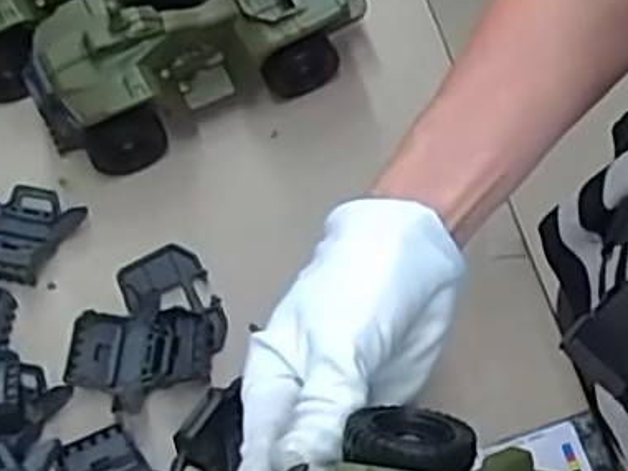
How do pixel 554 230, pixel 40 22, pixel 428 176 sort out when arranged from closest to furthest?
pixel 428 176
pixel 554 230
pixel 40 22

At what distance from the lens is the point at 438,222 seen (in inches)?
14.89

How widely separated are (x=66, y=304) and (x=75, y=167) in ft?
0.273

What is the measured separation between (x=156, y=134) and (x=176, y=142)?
20 millimetres

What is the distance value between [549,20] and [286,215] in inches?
9.33

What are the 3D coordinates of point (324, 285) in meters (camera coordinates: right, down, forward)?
(0.005, 0.019, 0.365)

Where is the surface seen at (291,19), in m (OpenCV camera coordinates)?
(-0.011, -0.120, 0.543)

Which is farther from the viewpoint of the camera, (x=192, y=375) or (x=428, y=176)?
(x=192, y=375)

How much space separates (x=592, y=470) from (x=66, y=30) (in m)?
0.375

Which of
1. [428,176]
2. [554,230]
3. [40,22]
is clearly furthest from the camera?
[40,22]

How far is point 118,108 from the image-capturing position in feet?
1.747

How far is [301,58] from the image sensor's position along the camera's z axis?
1.860 ft

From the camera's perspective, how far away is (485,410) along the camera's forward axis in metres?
0.671

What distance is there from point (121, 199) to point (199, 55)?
0.313ft

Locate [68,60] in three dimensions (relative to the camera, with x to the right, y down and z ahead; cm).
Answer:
(-13.2, -9.5, 54.5)

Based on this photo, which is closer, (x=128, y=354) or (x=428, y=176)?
(x=428, y=176)

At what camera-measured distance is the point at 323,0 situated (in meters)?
0.547

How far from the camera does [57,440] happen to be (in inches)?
19.75

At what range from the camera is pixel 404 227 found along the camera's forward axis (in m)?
0.373

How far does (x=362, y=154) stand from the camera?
1.940 feet

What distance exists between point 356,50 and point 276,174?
96mm

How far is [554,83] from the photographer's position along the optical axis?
1.278 feet
